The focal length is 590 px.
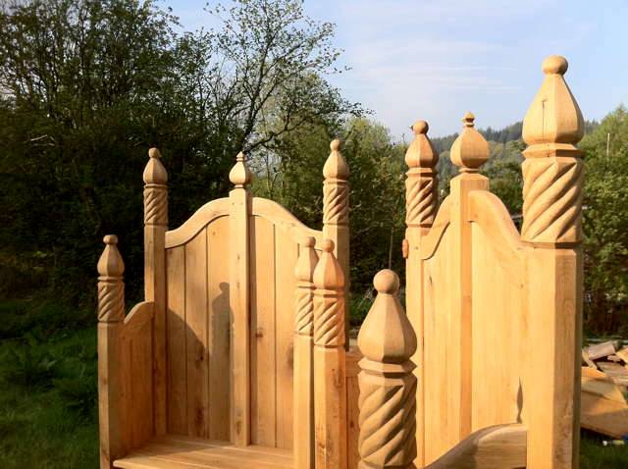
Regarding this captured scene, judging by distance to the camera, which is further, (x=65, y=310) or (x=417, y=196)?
(x=65, y=310)

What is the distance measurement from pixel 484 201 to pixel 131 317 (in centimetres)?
243

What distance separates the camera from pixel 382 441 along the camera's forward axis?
1250 mm

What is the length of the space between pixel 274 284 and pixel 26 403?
10.5ft

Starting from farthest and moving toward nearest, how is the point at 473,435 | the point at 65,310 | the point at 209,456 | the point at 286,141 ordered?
1. the point at 286,141
2. the point at 65,310
3. the point at 209,456
4. the point at 473,435

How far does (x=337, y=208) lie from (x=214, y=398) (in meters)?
1.47

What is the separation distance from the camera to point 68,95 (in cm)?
832

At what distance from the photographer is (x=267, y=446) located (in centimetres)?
359

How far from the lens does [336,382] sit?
8.66ft

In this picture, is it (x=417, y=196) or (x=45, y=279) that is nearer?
(x=417, y=196)

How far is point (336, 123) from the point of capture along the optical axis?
10.5 metres

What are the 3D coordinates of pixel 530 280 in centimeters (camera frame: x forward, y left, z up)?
(144, -53, -11)

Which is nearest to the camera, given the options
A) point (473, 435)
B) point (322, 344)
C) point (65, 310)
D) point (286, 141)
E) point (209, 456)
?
point (473, 435)

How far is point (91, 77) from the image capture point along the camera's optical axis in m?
8.82

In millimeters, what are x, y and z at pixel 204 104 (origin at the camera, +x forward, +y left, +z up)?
(9320, 1742, 2070)

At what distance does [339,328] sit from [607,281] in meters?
7.55

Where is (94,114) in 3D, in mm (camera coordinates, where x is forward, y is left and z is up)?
(8477, 3175, 1740)

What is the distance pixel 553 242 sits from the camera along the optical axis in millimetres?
1364

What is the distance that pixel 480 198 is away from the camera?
212 cm

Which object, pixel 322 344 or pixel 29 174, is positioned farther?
pixel 29 174

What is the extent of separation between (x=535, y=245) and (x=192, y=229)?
272 cm

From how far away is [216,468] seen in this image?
128 inches

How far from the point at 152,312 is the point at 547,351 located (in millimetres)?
2962
